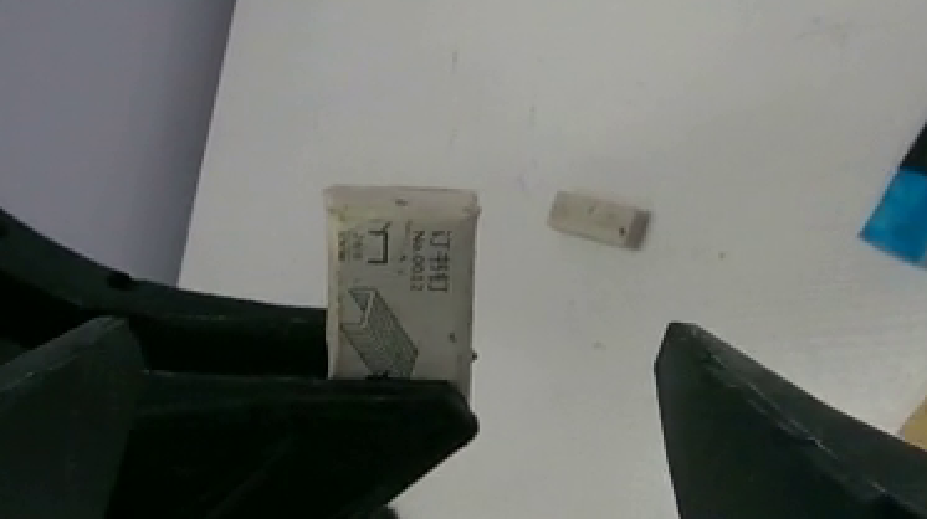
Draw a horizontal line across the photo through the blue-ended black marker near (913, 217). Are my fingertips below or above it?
below

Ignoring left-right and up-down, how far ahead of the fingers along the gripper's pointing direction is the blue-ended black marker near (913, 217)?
16.8 cm

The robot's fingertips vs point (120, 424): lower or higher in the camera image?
higher

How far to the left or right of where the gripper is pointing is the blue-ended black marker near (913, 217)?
right by 19.5 cm

